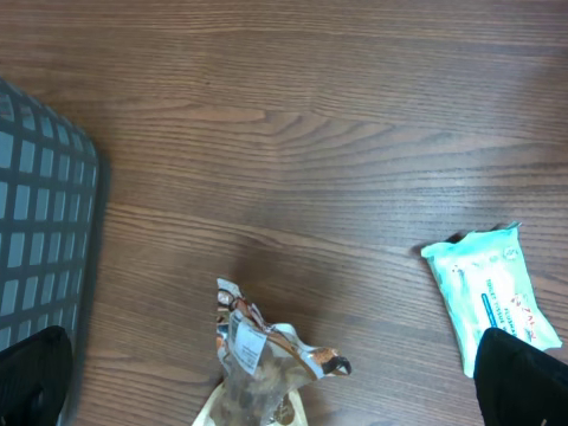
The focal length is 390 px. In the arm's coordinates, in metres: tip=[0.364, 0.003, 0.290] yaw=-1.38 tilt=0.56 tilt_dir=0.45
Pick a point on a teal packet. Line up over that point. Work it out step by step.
Teal packet: pixel (477, 265)
Going straight down, the gripper lands at: (314, 273)
Offset right in the picture ≈ 0.140 m
Offset up in the picture ≈ 0.012 m
Picture right, in the arm's axes = (cos(yaw), sin(yaw)) = (cos(-1.38), sin(-1.38)) = (0.190, -0.982)
Picture up, in the arm's axes = (-sin(yaw), cos(yaw)) = (0.982, 0.190)
Move = offset right × picture right + offset up × picture up = 0.140 × (0.190, -0.982) + 0.012 × (0.982, 0.190) = (0.038, -0.135) m
Target = tip + move = (0.364, 0.003) + (0.038, -0.135) = (0.402, -0.132) m
Distance to move = √(0.038² + (-0.135)²) = 0.140 m
Already lined up (within 0.02 m)? 0.140 ≥ 0.02, so no
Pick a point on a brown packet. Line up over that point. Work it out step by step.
Brown packet: pixel (272, 365)
Going straight down, the gripper lands at: (314, 273)
Offset right in the picture ≈ -0.031 m
Offset up in the picture ≈ -0.068 m
Picture right, in the arm's axes = (cos(yaw), sin(yaw)) = (cos(-1.38), sin(-1.38)) = (0.190, -0.982)
Picture up, in the arm's axes = (-sin(yaw), cos(yaw)) = (0.982, 0.190)
Move = offset right × picture right + offset up × picture up = -0.031 × (0.190, -0.982) + (-0.068) × (0.982, 0.190) = (-0.073, 0.018) m
Target = tip + move = (0.364, 0.003) + (-0.073, 0.018) = (0.291, 0.021) m
Distance to move = √((-0.073)² + 0.018²) = 0.075 m
Already lined up (within 0.02 m)? 0.075 ≥ 0.02, so no
